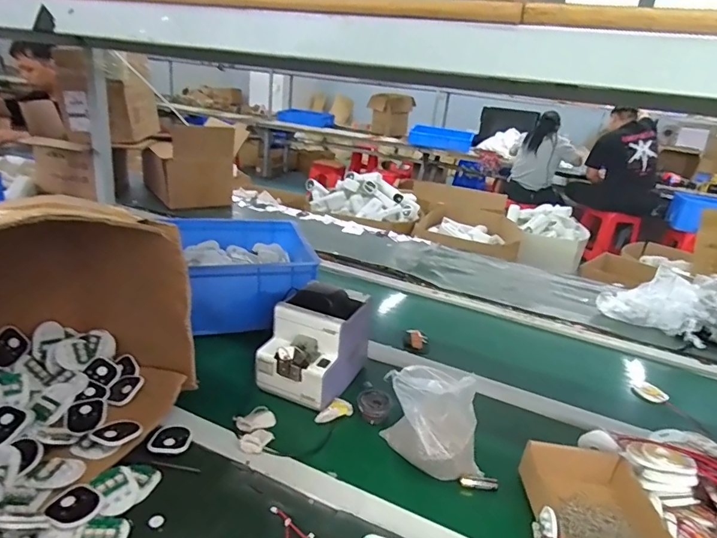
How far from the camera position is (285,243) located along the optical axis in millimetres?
1147

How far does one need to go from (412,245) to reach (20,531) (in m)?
1.265

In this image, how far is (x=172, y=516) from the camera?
53.2 centimetres

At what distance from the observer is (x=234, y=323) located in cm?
88.9

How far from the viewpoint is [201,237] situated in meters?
1.132

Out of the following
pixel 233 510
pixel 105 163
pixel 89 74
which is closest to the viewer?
pixel 233 510

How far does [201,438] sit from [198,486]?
0.083 meters

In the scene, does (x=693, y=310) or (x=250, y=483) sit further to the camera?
(x=693, y=310)

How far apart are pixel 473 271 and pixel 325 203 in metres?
1.132

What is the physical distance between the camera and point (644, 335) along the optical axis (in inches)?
43.36

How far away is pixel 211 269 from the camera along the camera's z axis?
868 millimetres

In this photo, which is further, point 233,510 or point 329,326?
point 329,326

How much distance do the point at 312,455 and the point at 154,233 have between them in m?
0.361

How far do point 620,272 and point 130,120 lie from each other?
2202 millimetres

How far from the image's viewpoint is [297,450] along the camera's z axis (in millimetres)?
647

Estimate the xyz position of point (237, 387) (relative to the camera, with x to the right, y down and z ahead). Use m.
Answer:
(-0.261, 0.255, 1.003)

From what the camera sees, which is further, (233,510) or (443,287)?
(443,287)

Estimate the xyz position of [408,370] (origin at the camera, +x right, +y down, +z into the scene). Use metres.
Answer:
(0.067, 0.136, 0.622)

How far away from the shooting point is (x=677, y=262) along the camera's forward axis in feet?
7.521

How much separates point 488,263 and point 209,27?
3.290ft

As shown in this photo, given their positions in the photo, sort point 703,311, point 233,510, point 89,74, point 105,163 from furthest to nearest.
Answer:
1. point 105,163
2. point 89,74
3. point 703,311
4. point 233,510

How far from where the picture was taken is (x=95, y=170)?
69.62 inches

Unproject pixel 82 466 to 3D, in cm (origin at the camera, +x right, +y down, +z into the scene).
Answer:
(-33.5, 24.0, 56.5)
